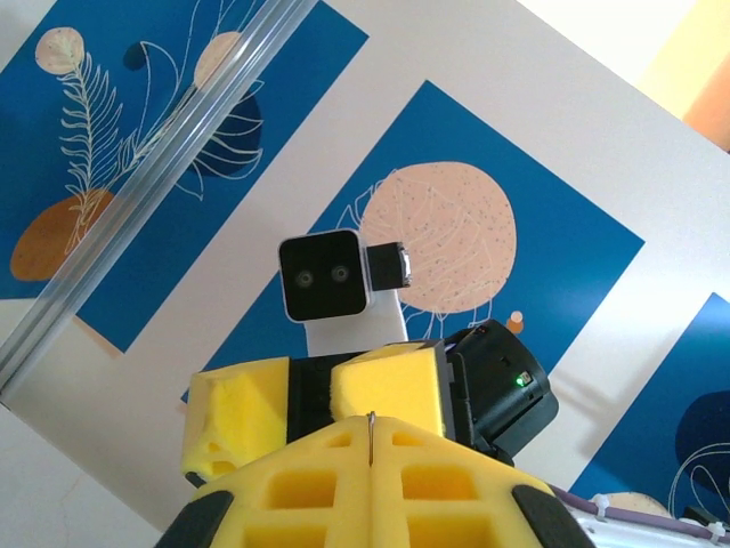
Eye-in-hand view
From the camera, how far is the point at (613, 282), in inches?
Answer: Roughly 26.4 inches
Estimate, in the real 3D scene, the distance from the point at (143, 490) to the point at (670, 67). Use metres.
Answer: Roughly 1.213 metres
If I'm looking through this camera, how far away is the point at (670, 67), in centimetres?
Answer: Roughly 88.5 centimetres
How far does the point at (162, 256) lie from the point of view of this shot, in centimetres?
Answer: Roughly 68.4 centimetres
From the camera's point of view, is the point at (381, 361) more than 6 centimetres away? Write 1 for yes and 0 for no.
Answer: 1
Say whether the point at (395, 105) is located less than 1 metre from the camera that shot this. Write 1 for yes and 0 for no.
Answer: 1
